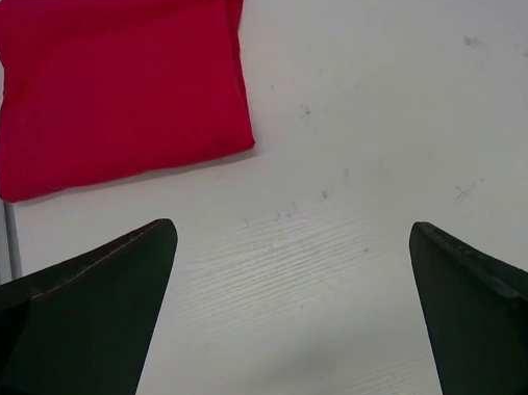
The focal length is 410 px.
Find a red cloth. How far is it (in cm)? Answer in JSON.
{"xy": [118, 52], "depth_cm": 38.5}
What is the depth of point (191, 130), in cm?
36.1
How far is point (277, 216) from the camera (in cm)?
37.0
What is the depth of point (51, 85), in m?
0.377
